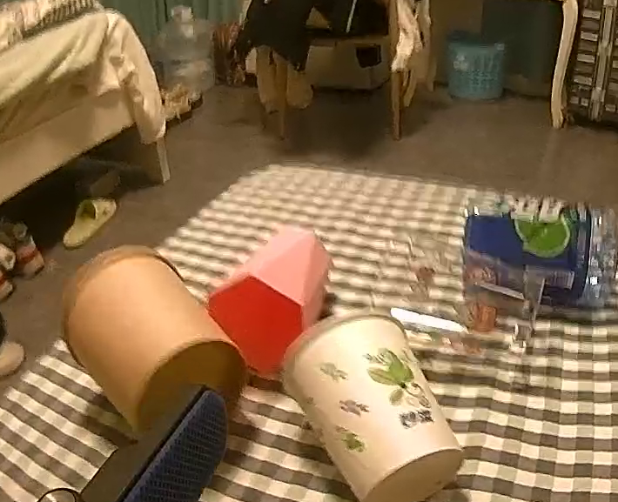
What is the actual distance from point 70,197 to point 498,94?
6.411ft

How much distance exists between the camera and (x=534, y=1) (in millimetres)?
2102

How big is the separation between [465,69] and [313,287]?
2291mm

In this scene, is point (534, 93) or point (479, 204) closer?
point (479, 204)

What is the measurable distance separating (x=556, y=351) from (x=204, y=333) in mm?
218

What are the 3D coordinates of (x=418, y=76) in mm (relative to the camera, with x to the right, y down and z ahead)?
(441, -743, 2161)

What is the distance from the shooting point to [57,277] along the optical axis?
1.39 meters

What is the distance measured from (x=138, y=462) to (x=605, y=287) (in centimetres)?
34.6

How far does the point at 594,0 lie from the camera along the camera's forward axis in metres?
1.76

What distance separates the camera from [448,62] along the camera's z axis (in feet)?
7.89

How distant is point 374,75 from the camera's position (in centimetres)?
241.7

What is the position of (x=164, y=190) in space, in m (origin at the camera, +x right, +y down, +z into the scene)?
(-0.501, -0.200, 1.794)

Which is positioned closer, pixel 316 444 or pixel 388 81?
pixel 316 444

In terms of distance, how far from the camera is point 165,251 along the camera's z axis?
18.38 inches

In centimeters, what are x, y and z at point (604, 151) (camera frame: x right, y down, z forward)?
(114.5, -39.7, 185.3)

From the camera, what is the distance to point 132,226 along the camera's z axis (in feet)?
5.22

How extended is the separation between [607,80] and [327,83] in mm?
1300

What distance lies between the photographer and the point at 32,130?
1303 millimetres

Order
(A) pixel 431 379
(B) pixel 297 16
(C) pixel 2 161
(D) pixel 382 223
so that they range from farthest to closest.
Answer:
(B) pixel 297 16 → (C) pixel 2 161 → (D) pixel 382 223 → (A) pixel 431 379

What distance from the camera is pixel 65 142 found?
1424mm

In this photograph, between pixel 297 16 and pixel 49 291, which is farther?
pixel 297 16

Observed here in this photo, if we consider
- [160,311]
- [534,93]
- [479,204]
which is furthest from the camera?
[534,93]

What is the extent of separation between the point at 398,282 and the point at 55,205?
5.509 feet
